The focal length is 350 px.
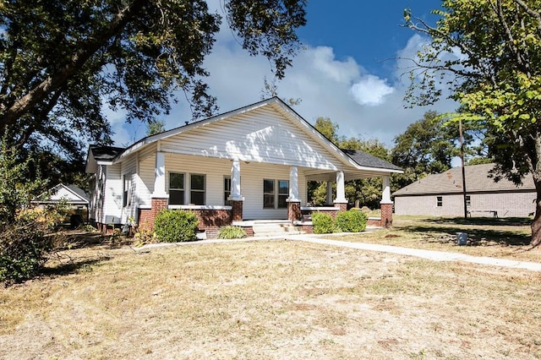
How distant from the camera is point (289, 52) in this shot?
1452cm

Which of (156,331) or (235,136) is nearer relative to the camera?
(156,331)

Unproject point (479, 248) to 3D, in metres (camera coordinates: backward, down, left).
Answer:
(-10.97, 2.14, -6.57)

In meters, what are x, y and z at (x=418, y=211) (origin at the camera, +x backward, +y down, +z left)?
(-41.56, 3.77, -17.56)

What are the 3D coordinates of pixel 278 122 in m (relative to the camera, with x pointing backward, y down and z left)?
(-16.78, -2.74, -0.39)

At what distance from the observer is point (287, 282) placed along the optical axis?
6.51 m

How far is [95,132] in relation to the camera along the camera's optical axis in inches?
827

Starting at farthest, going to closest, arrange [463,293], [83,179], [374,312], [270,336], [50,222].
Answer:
[83,179], [50,222], [463,293], [374,312], [270,336]

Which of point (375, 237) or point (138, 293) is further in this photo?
point (375, 237)

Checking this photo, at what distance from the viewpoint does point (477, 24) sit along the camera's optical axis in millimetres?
11859

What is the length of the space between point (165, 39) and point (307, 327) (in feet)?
34.7

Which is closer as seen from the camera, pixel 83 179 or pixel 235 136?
pixel 235 136

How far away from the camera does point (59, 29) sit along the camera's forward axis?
1120 centimetres

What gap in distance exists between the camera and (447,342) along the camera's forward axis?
3785 millimetres

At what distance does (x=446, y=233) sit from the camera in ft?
53.0

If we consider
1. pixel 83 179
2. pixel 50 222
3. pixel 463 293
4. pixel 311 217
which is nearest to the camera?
pixel 463 293

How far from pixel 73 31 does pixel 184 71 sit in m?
3.96

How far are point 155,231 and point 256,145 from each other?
5918mm

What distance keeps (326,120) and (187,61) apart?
3436 cm

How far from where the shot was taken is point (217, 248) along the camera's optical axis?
1091 centimetres

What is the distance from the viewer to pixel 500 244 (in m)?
11.7

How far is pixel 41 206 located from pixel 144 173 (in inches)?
346

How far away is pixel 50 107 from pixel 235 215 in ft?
37.3
